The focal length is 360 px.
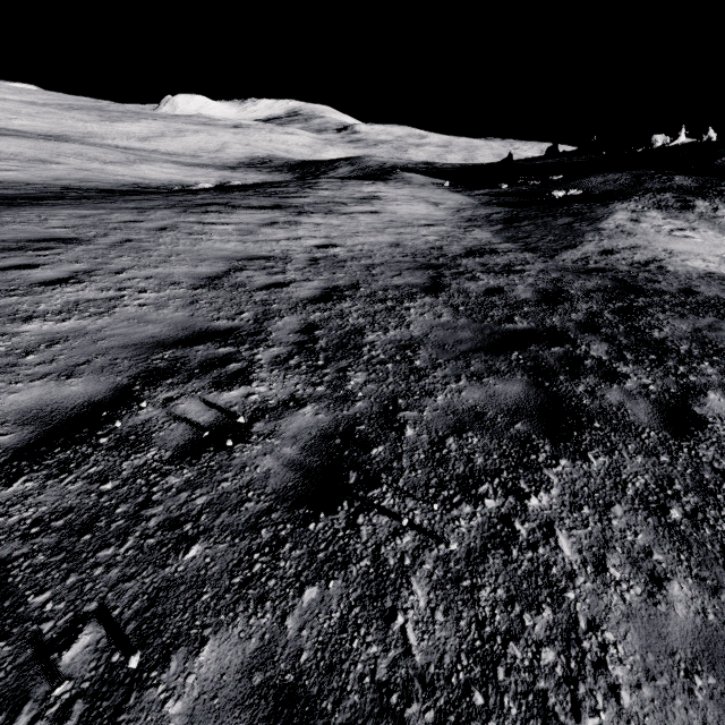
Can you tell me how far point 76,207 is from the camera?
10.5 meters

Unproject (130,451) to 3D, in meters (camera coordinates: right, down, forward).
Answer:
(-1.76, 0.68, 2.76)

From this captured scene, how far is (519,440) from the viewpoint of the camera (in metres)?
3.03

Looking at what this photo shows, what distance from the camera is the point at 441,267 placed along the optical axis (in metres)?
8.47

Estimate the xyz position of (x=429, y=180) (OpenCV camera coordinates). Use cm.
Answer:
(692, -1867, 3722)

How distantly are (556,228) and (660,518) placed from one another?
13710 mm

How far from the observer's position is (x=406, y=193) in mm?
23422

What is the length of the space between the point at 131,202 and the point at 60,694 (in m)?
14.2

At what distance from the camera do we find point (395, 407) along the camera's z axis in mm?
3414

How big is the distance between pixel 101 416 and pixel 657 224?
757 inches

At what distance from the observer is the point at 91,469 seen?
8.48 feet

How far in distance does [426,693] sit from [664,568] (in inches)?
60.9

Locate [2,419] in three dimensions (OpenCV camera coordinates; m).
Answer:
(-2.91, 0.46, 2.94)

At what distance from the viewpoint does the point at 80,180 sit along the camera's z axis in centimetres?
3791

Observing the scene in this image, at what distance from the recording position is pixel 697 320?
19.1ft

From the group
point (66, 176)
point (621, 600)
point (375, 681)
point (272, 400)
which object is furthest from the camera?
point (66, 176)

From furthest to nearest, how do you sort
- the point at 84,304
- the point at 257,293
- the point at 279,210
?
1. the point at 279,210
2. the point at 257,293
3. the point at 84,304

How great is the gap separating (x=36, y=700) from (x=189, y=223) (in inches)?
415

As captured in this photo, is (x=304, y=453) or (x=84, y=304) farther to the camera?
(x=84, y=304)

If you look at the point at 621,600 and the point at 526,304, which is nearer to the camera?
the point at 621,600

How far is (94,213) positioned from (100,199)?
328cm

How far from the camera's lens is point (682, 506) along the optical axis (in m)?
2.44

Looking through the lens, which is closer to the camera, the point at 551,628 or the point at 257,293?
the point at 551,628
